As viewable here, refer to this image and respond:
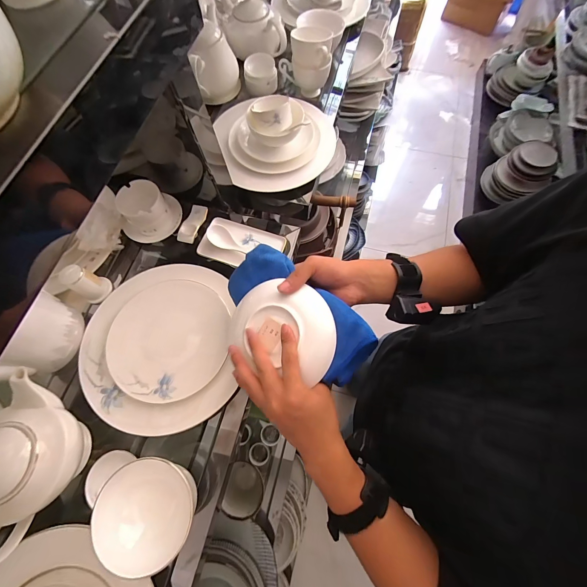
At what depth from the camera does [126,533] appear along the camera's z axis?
31.4 centimetres

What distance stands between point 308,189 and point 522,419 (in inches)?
20.12

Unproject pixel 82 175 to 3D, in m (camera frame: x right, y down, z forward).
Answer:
(-1.015, -0.569, 1.378)

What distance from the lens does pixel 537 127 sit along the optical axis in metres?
1.843

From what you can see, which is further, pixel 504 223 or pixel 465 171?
pixel 465 171

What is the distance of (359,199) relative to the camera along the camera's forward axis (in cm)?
153.3

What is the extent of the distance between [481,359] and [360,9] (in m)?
1.008

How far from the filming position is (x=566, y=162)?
1542 mm

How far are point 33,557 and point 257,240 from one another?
1.883ft

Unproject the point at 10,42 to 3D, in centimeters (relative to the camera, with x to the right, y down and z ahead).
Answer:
(-15.7, -13.9, 16.0)

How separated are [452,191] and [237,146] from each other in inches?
69.93

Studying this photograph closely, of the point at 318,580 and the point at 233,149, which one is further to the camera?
the point at 318,580

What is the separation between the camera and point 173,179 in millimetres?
555

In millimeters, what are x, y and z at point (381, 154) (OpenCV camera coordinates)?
(539, -850, 1780)

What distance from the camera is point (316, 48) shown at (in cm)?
59.5

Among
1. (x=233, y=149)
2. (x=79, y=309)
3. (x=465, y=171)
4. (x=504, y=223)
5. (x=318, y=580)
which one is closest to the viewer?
(x=504, y=223)

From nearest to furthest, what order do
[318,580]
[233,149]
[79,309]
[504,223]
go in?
[504,223], [79,309], [233,149], [318,580]

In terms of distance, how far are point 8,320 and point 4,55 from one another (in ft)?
1.010

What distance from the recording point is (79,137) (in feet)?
4.317

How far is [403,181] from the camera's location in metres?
1.960

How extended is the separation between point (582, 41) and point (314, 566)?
8.451ft

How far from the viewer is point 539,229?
27.8 centimetres

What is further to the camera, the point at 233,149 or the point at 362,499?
the point at 233,149
